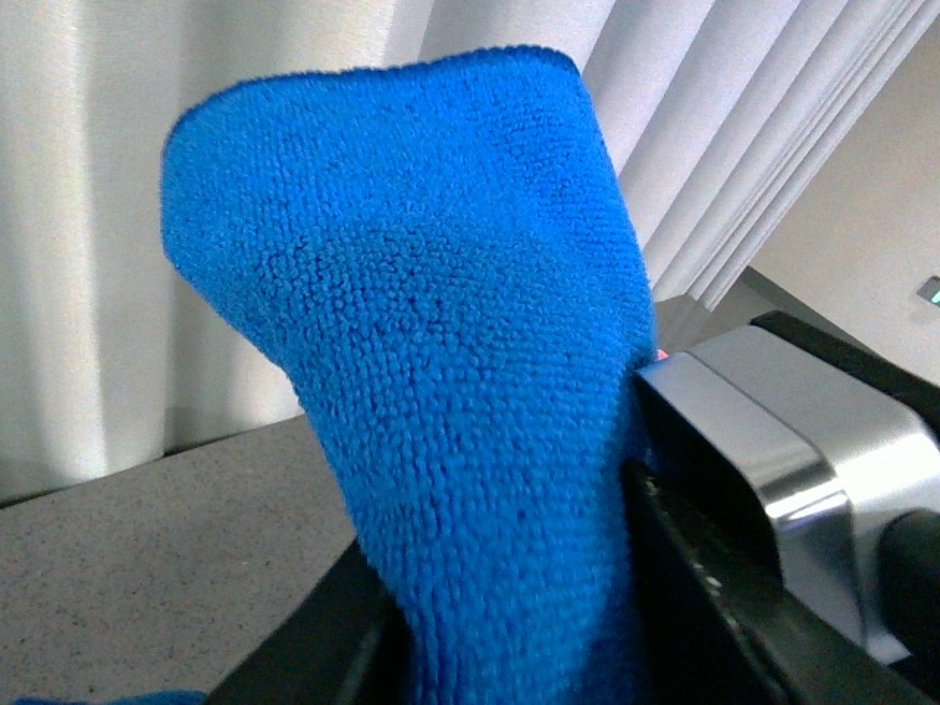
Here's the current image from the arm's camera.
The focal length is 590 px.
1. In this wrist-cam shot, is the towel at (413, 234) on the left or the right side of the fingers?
For the towel at (413, 234), it's left.
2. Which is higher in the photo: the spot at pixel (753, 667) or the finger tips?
In the photo, the finger tips appear higher than the spot at pixel (753, 667).
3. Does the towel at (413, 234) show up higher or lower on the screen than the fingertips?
The towel at (413, 234) is higher in the picture.
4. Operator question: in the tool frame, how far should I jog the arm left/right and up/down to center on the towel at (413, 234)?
Move the gripper 1.8 centimetres left and 4.0 centimetres up.
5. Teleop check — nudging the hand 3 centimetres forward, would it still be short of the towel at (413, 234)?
No.
